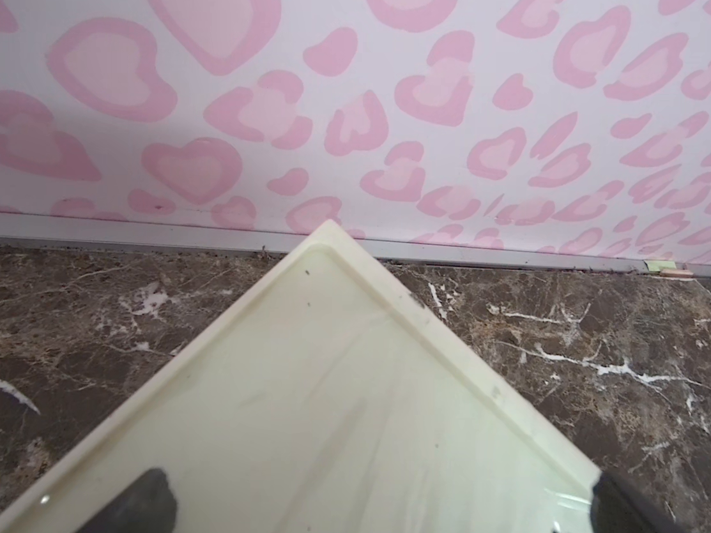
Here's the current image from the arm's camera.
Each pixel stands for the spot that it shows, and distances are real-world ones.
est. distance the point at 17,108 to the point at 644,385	25 inches
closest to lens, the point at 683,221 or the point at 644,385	the point at 644,385
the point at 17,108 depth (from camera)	11 inches
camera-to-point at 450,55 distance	12 inches
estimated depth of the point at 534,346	18 inches
